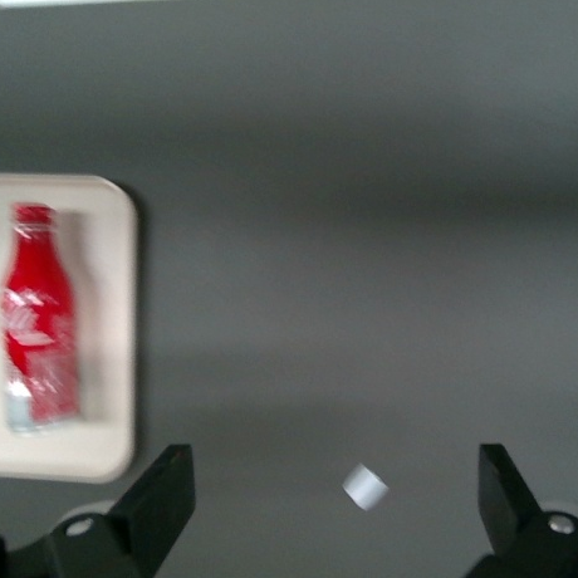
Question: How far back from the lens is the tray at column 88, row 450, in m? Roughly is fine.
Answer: 0.43 m.

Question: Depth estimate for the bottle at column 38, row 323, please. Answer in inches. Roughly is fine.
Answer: 15 in.

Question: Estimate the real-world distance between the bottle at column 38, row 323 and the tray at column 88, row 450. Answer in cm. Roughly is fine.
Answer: 12 cm.

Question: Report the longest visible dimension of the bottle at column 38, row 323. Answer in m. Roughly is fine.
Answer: 0.18 m.

